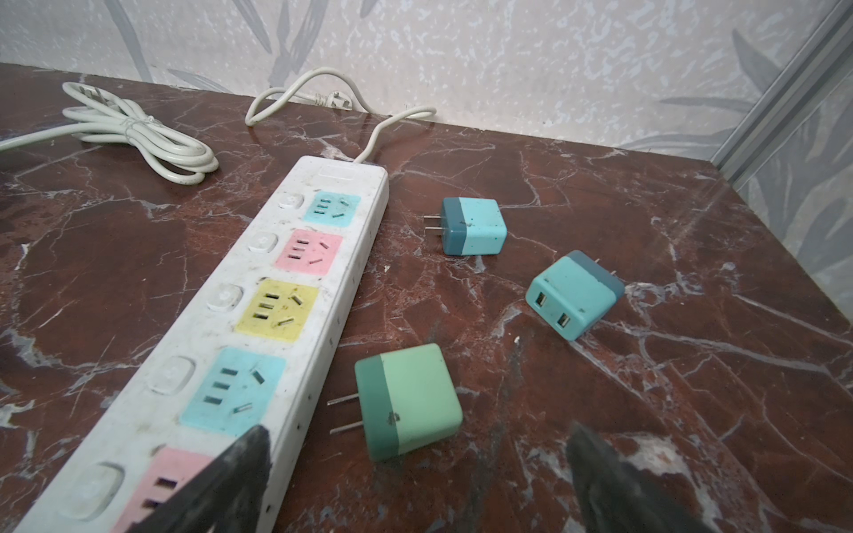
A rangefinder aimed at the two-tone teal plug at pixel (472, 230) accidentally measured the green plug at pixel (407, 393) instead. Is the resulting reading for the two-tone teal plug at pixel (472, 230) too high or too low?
Too low.
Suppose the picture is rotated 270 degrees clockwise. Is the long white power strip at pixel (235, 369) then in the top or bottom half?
Bottom.
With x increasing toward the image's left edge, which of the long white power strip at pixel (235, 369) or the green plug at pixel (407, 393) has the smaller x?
The green plug.
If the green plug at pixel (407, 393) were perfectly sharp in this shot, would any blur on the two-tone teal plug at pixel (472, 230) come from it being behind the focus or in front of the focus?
Behind the focus.
